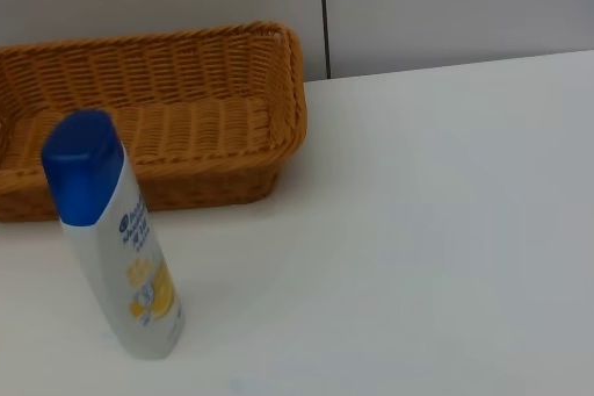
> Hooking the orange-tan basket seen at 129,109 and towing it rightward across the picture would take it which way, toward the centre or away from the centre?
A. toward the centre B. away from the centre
A
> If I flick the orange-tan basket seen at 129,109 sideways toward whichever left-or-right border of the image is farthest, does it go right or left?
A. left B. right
B
